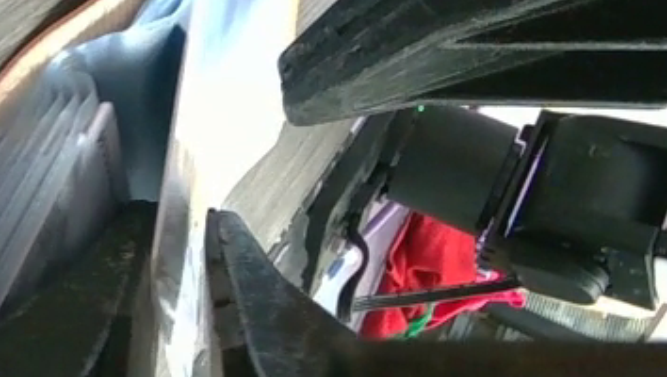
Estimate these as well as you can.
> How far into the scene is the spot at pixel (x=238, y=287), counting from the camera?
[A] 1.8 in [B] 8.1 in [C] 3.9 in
C
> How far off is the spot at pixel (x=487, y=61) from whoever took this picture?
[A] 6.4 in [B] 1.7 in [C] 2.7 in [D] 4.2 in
A
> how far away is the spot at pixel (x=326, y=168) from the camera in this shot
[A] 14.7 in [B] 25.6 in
A
